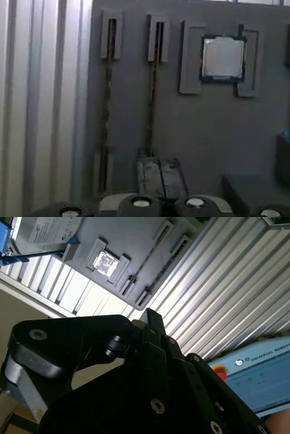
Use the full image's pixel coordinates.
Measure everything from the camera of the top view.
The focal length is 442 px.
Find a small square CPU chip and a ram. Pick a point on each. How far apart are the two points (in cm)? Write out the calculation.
Small square CPU chip: at (221, 58), depth ≈ 34.8 cm
Ram: at (154, 102), depth ≈ 35.6 cm
Gap in the image plane ≈ 6.3 cm
Depth gap = 35.6 - 34.8 = 0.8 cm
Distance = √(gap in the image plane² + depth gap²) = √(6.3² + 0.8²) = 6.4 cm
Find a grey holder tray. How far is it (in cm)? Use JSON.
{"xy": [214, 134], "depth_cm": 36.5}
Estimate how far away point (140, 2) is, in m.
0.351
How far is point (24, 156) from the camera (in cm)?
36.5
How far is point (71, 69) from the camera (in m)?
0.361
